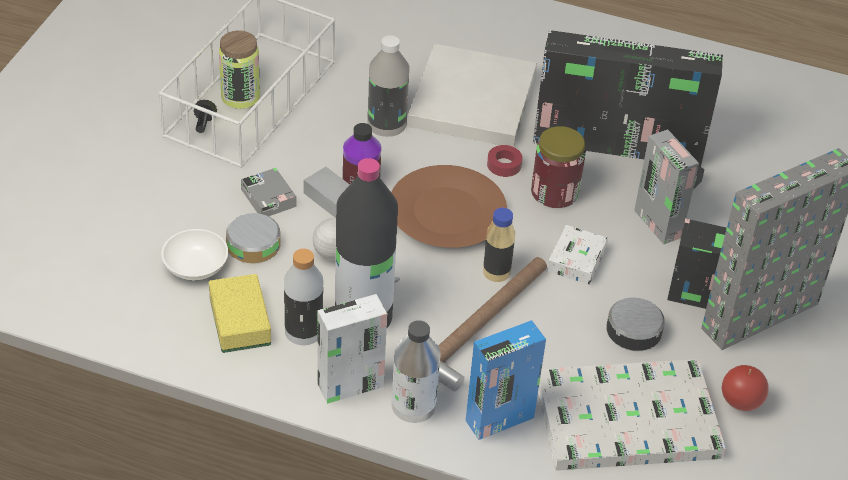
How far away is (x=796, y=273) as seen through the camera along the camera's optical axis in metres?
2.469

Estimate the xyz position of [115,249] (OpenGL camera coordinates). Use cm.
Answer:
(-48.3, -1.5, -258.6)

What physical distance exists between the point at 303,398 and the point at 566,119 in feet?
2.294

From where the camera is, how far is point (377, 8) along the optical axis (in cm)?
304.9

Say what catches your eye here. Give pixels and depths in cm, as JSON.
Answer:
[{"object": "bottle", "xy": [415, 374], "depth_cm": 229.7}]

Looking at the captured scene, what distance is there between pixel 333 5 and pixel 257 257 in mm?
674

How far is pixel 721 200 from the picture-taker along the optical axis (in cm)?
273.2

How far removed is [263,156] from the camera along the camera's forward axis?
9.030ft

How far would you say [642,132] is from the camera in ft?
9.026

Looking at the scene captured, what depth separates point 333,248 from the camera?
8.359 feet

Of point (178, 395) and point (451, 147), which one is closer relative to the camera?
point (178, 395)

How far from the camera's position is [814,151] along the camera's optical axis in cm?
282.9

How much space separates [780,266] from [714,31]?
2265 mm

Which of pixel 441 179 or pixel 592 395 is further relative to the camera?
pixel 441 179

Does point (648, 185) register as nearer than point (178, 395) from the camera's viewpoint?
No

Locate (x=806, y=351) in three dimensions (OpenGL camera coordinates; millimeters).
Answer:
(581, -169, -2507)

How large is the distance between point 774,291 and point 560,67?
0.515 m

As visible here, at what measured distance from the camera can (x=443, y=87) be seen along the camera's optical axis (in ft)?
9.368
